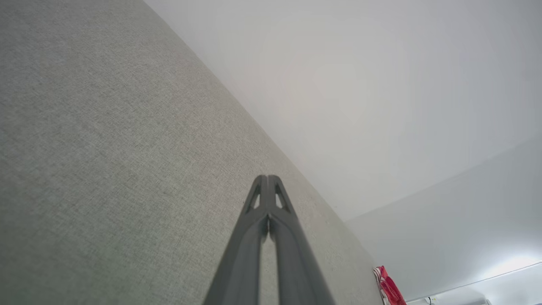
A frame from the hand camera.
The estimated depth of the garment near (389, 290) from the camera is 491 mm.
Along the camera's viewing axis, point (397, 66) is 518 mm out.
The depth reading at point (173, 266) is 169 mm.
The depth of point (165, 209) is 187 mm.
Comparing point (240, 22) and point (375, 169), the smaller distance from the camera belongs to point (240, 22).
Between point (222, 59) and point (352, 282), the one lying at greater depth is point (222, 59).
